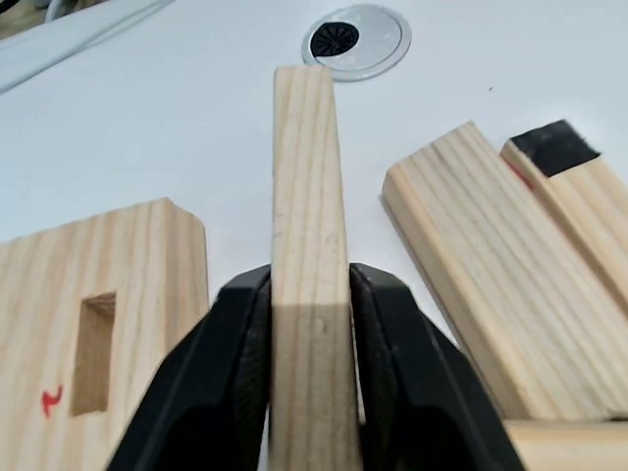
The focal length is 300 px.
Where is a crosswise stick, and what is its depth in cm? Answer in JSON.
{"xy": [312, 402], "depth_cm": 7.2}
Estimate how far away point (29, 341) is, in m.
0.10
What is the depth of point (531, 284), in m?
0.09
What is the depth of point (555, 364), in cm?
8.1
